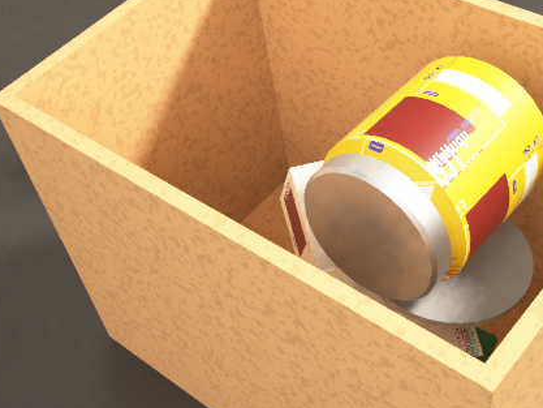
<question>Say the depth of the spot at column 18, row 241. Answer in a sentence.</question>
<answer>The estimated depth of the spot at column 18, row 241 from the camera is 70 centimeters.</answer>
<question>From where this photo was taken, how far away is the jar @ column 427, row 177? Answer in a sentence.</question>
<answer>From the look of it, the jar @ column 427, row 177 is 38 centimeters from the camera.</answer>
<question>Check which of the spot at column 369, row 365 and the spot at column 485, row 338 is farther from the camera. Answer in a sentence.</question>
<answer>Of the spot at column 369, row 365 and the spot at column 485, row 338, the camera is farther from the spot at column 485, row 338.</answer>
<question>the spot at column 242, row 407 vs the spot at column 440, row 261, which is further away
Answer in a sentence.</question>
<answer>Comparing how far the spot at column 242, row 407 and the spot at column 440, row 261 are from the camera, the farther is the spot at column 242, row 407.</answer>
